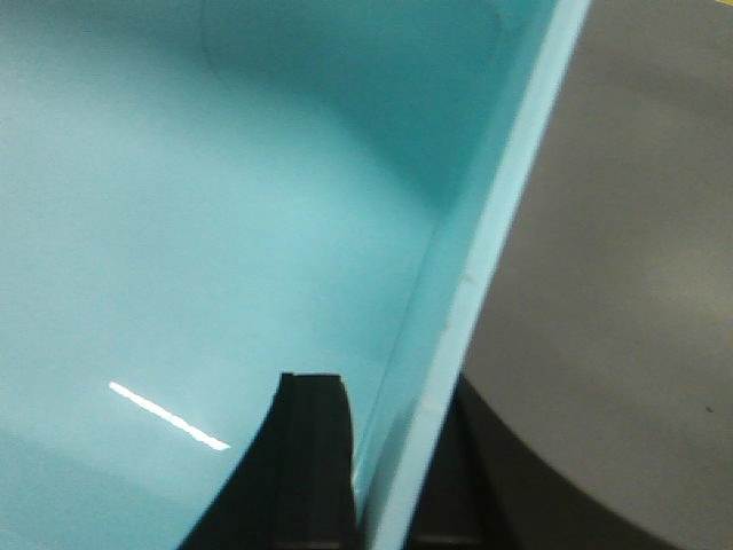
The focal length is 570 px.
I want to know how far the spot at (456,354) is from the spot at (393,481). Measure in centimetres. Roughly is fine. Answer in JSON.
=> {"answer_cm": 2}
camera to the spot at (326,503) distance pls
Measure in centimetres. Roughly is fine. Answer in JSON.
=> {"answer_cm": 8}
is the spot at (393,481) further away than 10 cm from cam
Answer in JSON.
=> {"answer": false}
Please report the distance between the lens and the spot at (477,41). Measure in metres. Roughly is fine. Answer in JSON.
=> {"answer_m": 0.20}
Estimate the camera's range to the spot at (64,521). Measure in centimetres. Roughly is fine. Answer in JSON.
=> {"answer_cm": 19}
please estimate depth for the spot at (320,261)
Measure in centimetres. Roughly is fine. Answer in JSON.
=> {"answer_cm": 20}
